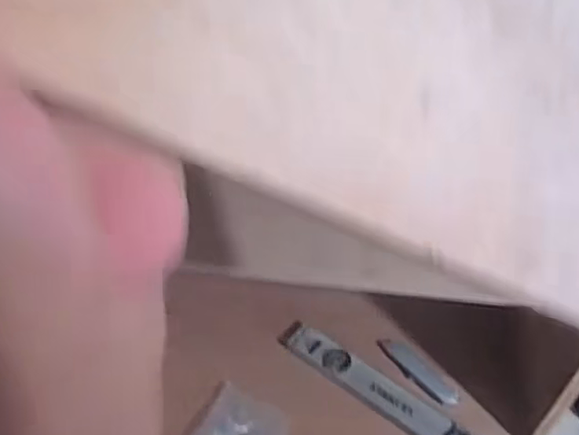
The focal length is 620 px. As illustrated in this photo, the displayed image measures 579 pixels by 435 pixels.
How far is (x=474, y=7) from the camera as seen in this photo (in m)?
0.249

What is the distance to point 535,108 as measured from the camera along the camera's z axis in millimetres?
268

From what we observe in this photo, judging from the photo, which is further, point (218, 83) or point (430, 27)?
point (430, 27)

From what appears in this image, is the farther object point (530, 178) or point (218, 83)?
point (530, 178)

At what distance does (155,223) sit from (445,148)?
4.56 inches

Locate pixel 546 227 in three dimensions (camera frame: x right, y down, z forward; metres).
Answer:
(0.118, 0.005, 0.277)

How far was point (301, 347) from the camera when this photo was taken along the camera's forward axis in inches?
39.76

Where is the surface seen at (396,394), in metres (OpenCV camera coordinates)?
(0.166, 0.275, 0.945)

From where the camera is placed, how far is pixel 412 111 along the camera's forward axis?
0.236m

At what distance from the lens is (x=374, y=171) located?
23.0 centimetres

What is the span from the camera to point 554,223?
0.913ft

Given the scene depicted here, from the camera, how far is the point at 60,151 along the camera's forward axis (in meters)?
0.178

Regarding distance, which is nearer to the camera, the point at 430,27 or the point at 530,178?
the point at 430,27

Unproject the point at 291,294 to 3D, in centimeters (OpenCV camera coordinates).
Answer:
(0.5, 13.0, 104.6)

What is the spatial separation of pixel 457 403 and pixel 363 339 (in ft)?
0.605

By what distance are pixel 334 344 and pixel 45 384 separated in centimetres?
83.0

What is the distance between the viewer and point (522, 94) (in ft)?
0.864

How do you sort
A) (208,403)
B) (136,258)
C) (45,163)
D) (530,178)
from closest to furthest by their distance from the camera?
(45,163) → (136,258) → (530,178) → (208,403)

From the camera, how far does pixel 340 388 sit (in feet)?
3.162

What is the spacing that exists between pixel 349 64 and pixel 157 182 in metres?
0.079

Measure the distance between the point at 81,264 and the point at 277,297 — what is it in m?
0.861

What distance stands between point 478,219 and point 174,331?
79.8cm

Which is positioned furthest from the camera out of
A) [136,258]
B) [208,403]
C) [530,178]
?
[208,403]
